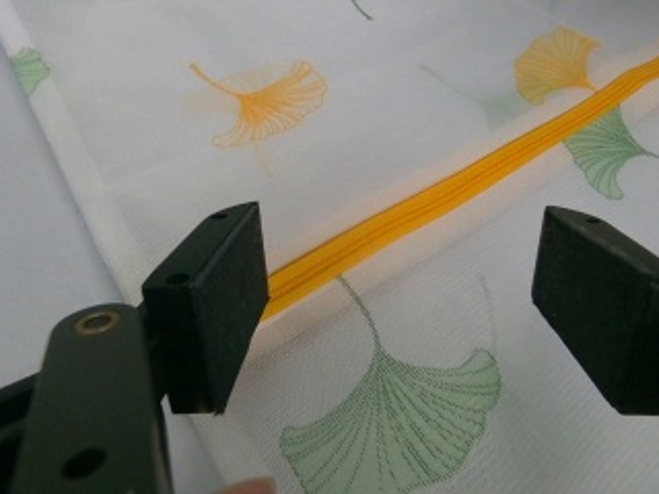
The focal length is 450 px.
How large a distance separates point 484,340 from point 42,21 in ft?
0.766

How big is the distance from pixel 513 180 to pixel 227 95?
117 millimetres

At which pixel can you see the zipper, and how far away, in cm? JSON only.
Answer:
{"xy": [509, 159], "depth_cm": 16.1}

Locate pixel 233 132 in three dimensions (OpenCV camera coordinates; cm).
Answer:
(-3.6, -4.3, 17.3)

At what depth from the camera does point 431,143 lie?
0.545 ft

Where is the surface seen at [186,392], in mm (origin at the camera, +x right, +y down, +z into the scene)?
(-24, 25, 79)

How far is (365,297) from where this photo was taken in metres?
0.134

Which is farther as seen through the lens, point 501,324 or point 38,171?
point 38,171

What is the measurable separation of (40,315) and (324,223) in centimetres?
8.7

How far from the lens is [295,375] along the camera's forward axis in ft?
0.403

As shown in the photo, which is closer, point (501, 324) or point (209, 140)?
point (501, 324)

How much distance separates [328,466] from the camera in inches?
4.35

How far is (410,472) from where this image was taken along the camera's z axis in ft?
0.357

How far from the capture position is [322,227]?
148 millimetres

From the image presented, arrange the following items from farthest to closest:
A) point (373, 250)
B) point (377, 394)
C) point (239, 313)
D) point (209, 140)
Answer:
point (209, 140)
point (373, 250)
point (377, 394)
point (239, 313)

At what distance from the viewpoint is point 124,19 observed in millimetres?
213

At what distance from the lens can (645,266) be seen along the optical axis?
7.0 centimetres

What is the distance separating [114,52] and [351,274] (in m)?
0.149
